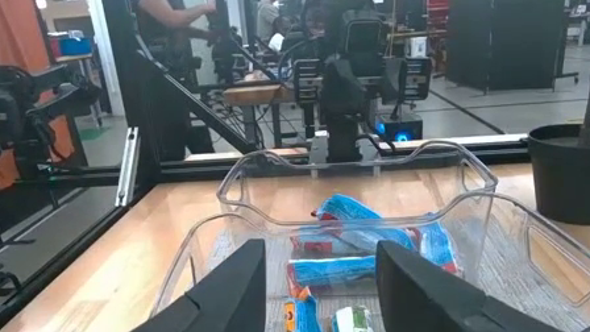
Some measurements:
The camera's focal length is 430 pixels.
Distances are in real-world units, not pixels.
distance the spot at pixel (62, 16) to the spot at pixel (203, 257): 183.3in.
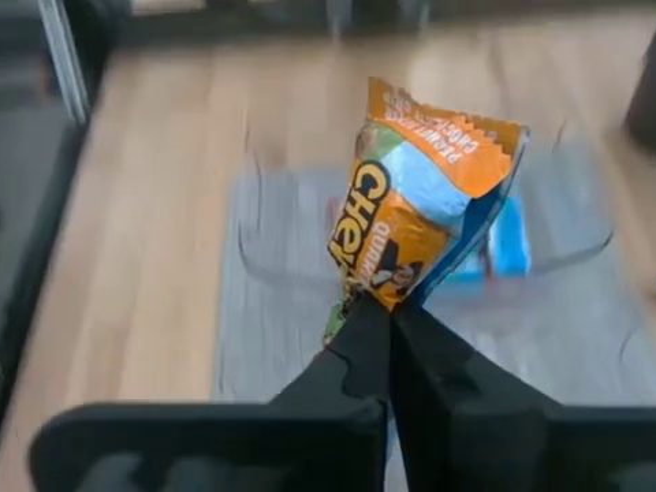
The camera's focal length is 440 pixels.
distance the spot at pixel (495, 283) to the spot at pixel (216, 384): 9.7in.
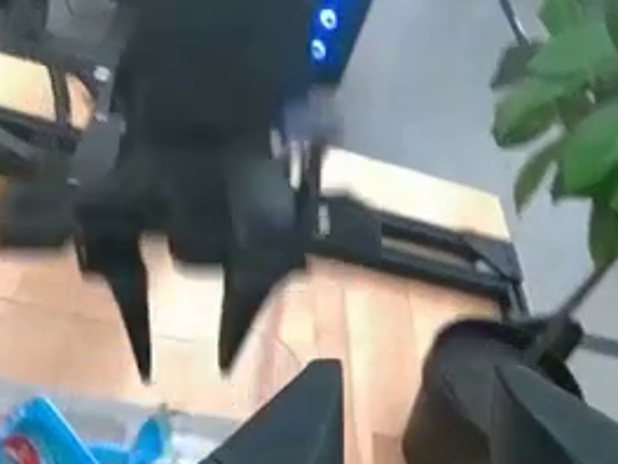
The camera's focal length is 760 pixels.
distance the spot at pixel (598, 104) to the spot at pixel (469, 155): 89.7in.
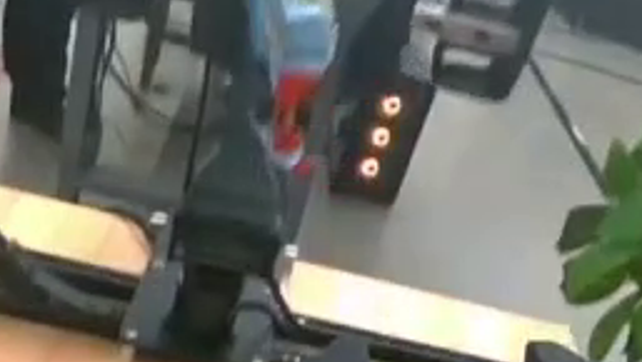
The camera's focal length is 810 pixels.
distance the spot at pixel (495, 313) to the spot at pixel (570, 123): 129.1in.
